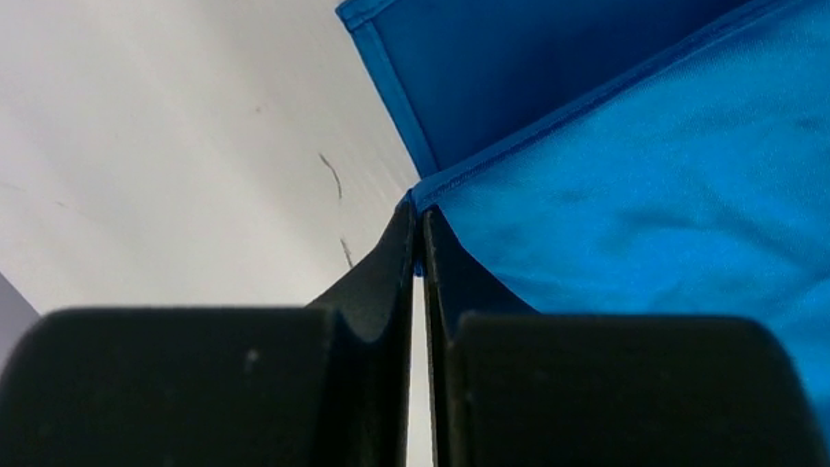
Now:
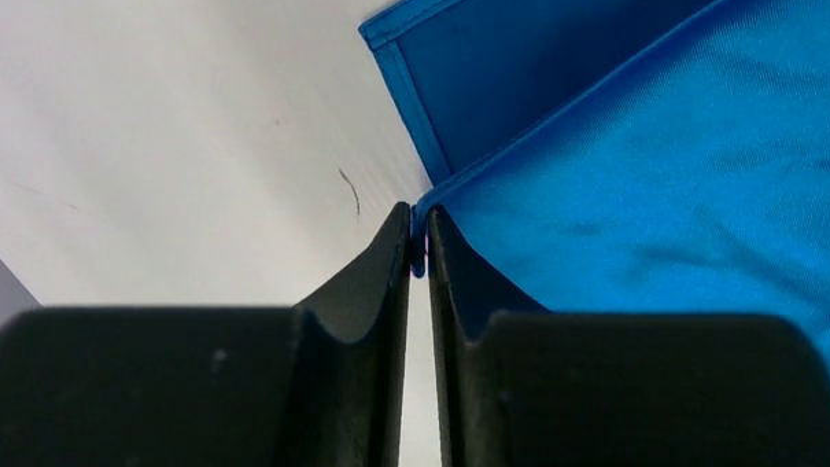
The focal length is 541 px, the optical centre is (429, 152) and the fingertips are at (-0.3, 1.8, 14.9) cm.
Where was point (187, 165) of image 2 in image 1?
[172, 159]
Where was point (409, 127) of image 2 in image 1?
[388, 108]
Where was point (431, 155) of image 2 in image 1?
[410, 135]
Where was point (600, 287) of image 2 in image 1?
[588, 254]
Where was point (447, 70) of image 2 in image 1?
[423, 48]
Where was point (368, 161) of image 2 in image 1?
[348, 143]
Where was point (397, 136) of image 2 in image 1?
[377, 118]
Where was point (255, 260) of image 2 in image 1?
[242, 253]
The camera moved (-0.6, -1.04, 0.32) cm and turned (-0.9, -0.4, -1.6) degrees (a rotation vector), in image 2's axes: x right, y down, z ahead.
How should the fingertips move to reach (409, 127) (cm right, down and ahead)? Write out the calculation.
Same point in image 1: (388, 108)
Lens distortion: small
Without the rotation = (388, 108) rotated by (0.9, 0.4, 1.6) degrees = (393, 98)
Parallax in y = 98 - 127 = -29 px
Pixels from centre = 98 - 152 = -54 px
Depth = (focal length * move down - pixels from centre * move ahead) / parallax = (541 * (-1.04) - (-54) * 0.32) / (-29) = (-562.64 - (-17.28)) / (-29) = -545.36 / (-29) = 18.8 cm
Right of the camera = (x - centre x) * depth / focal length = (409 - 429) * 18.8 / 541 = -0.7 cm
Down from the camera = (y - centre y) * depth / focal length = (127 - 152) * 18.8 / 541 = -0.9 cm
Offset = (right, down, depth) - fingertips = (-0.7, -0.9, 18.8) - (-0.3, 1.8, 14.9) = (-0.4, -2.7, 3.9) cm
Is that point where the fingertips would close? no
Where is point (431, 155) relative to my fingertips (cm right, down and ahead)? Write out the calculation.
Same point in image 1: (410, 135)
Lens distortion: small
Without the rotation = (410, 135) rotated by (0.9, 0.4, 1.6) degrees = (414, 126)
Parallax in y = 126 - 155 = -29 px
Pixels from centre = 126 - 152 = -26 px
Depth = (focal length * move down - pixels from centre * move ahead) / parallax = (541 * (-1.04) - (-26) * 0.32) / (-29) = (-562.64 - (-8.32)) / (-29) = -554.32 / (-29) = 19.1 cm
Right of the camera = (x - centre x) * depth / focal length = (431 - 429) * 19.1 / 541 = 0.1 cm
Down from the camera = (y - centre y) * depth / focal length = (155 - 152) * 19.1 / 541 = 0.1 cm
Offset = (right, down, depth) - fingertips = (0.1, 0.1, 19.1) - (-0.3, 1.8, 14.9) = (0.4, -1.7, 4.2) cm
Is that point where the fingertips would close? no
